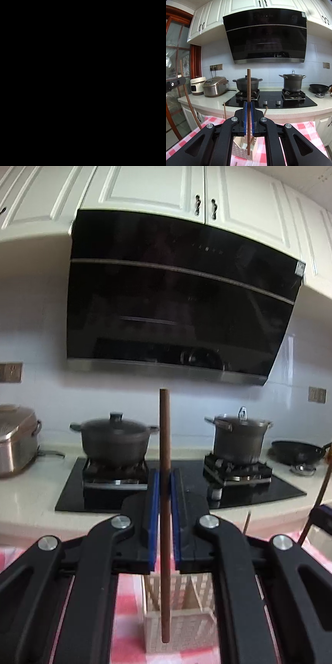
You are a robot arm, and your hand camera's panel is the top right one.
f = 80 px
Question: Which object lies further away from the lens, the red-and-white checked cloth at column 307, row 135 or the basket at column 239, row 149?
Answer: The red-and-white checked cloth, I'd say.

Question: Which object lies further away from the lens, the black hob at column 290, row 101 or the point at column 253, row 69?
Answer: The point at column 253, row 69, I'd say.

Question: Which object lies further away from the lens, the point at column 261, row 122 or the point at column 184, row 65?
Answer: The point at column 184, row 65, I'd say.

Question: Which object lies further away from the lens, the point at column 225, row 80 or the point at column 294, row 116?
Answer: The point at column 225, row 80, I'd say.

